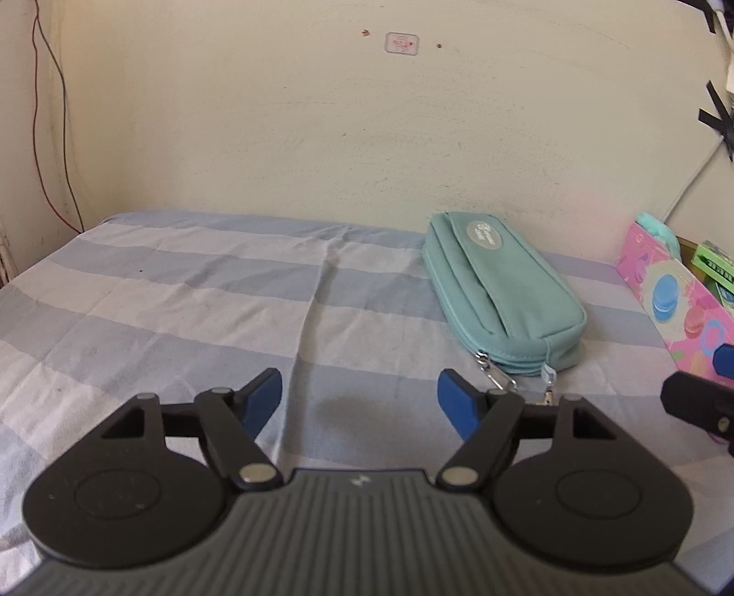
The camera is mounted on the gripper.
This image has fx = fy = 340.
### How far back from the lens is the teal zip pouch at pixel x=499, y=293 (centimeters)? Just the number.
22.3

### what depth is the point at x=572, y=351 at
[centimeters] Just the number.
19.5

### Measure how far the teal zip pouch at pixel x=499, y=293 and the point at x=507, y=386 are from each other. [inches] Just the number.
2.6

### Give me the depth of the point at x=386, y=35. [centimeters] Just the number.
28.2

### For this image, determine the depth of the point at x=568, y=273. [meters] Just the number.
0.328

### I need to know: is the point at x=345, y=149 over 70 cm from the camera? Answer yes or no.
no

